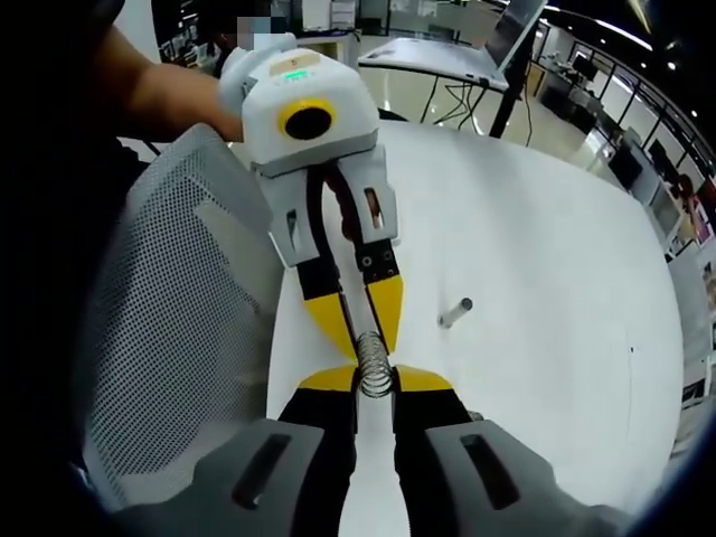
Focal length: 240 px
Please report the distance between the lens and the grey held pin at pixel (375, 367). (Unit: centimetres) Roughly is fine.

11cm

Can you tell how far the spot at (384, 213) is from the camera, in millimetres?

137mm

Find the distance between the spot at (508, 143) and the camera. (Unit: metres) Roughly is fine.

0.42m

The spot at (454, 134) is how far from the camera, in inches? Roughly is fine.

16in

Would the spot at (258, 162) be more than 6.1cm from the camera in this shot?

Yes

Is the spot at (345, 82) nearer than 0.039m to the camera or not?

No

